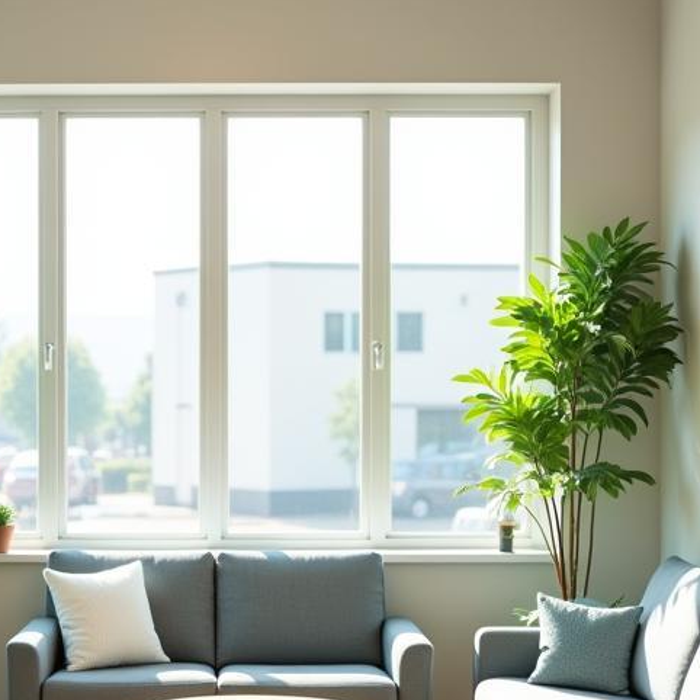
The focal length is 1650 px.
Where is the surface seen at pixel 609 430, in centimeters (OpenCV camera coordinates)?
(101, 32, 658)

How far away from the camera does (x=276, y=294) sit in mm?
6839

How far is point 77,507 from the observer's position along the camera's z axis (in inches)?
265

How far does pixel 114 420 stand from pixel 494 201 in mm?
1803

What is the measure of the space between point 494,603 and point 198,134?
226cm

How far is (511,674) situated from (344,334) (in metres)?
1.64

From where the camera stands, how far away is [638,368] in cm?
625

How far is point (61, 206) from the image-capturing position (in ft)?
22.2

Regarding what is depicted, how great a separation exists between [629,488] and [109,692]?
2251 mm

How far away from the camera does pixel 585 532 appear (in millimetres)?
6647

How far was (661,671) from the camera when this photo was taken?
5.31 meters

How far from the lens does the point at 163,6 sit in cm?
659

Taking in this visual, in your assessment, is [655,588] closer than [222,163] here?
Yes

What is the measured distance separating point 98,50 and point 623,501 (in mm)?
2731

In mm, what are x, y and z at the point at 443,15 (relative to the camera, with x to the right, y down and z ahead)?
(360, -1304, 6684)

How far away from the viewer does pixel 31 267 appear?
266 inches

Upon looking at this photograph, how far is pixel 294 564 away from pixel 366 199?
154cm

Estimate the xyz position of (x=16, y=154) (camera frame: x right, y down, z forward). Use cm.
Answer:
(-137, -80, 680)

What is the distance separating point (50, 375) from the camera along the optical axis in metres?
6.73
